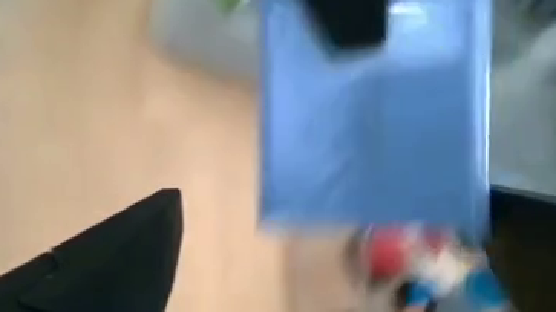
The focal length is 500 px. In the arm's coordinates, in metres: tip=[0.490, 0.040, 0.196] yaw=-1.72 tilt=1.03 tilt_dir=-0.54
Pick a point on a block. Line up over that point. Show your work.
Block: at (374, 97)
Where the gripper would land: (336, 210)
Error right in the picture ≈ -0.006 m (measured in the arm's xy plane; from this camera angle, the point appears right of the landing spot)
Error up in the picture ≈ 0.014 m
Picture right, in the arm's axes = (cos(yaw), sin(yaw)) = (cos(-1.72), sin(-1.72)) = (-0.149, -0.989)
Picture up, in the arm's axes = (-sin(yaw), cos(yaw)) = (0.989, -0.149)
Move = error right × picture right + error up × picture up = -0.006 × (-0.149, -0.989) + 0.014 × (0.989, -0.149) = (0.015, 0.004) m
Target = tip + move = (0.490, 0.040) + (0.015, 0.004) = (0.505, 0.044) m
Length of the move = √(0.015² + 0.004²) = 0.016 m
Lined up to begin with (within 0.02 m)? 0.016 < 0.02, so yes
